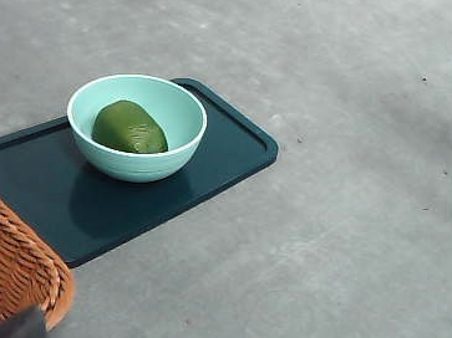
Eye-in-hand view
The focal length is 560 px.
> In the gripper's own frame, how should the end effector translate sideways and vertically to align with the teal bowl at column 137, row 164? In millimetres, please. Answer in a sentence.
It's 104 mm to the left and 84 mm down in the gripper's frame.
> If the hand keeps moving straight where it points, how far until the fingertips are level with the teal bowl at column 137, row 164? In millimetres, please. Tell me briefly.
It's 355 mm.
